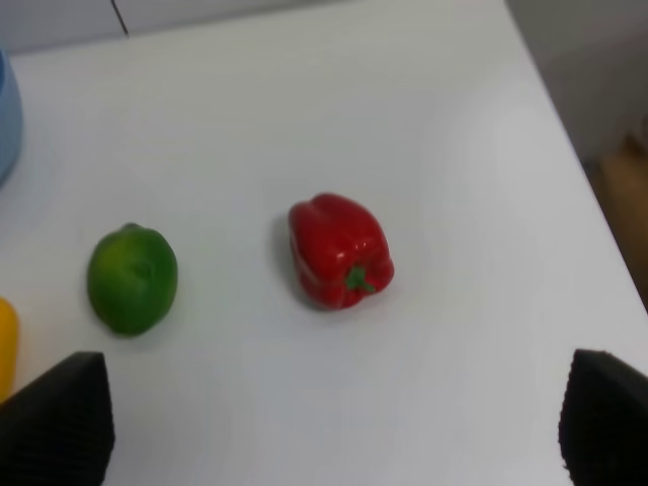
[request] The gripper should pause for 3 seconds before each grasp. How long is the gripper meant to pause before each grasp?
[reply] 3 seconds
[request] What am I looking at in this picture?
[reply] A wrist or gripper camera looks down at a white tabletop with a red bell pepper, a rounded green item, and partly visible blue and yellow objects at the left edge, with dark gripper fingers at the lower corners.
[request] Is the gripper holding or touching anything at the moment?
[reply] No, nothing
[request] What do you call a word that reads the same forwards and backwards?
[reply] A palindrome
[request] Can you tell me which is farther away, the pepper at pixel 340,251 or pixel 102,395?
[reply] pepper at pixel 340,251
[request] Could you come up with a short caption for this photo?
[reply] Toy-like vegetables rest on a white table beneath an open gripper.
